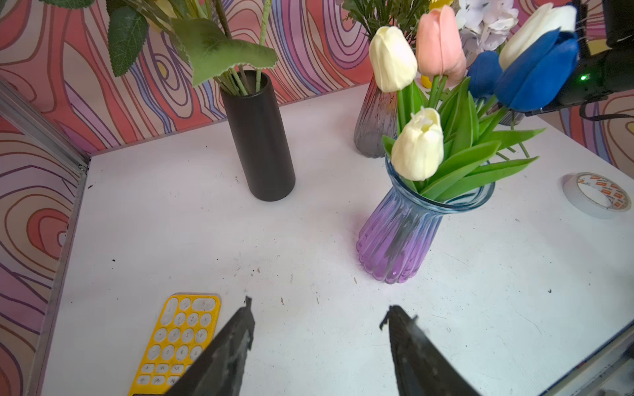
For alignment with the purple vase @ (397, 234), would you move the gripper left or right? right
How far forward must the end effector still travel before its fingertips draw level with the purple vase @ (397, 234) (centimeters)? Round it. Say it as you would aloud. sixteen centimetres
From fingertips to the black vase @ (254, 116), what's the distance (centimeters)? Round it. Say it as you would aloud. twenty-eight centimetres
